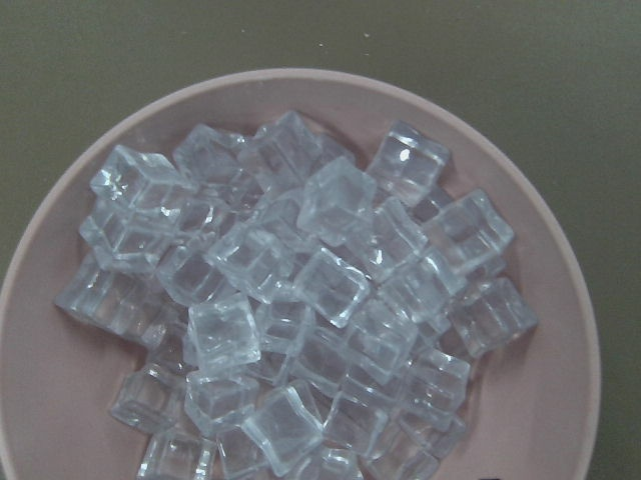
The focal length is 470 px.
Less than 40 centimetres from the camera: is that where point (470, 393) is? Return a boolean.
true
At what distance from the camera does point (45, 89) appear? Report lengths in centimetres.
I'd say 25.5 centimetres.
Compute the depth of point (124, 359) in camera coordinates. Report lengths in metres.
Point (124, 359) sits about 0.206 metres away.
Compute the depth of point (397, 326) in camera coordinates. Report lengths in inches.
It's 7.2 inches away.
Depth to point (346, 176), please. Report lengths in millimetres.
Its depth is about 173 millimetres.
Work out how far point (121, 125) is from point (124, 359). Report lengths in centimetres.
roughly 10.6 centimetres
